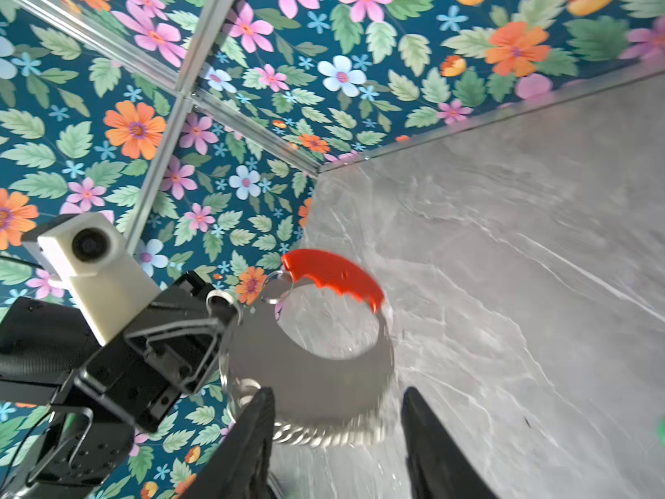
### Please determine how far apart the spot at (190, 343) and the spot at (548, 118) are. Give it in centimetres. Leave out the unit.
49.8

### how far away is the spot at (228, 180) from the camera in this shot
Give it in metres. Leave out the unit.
0.758

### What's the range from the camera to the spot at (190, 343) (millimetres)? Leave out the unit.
187

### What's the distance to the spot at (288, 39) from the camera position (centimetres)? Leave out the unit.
46.1

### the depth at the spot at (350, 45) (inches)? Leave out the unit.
17.2

